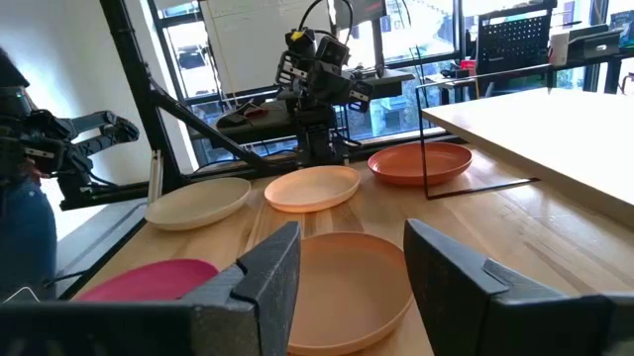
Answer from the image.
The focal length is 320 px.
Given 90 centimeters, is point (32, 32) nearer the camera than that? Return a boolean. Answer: false
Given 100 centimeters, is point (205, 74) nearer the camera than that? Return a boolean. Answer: false
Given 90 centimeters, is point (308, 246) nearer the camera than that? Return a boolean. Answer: true
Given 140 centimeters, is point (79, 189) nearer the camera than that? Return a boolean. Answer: true
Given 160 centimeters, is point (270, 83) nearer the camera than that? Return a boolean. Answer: false
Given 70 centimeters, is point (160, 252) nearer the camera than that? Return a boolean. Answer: true
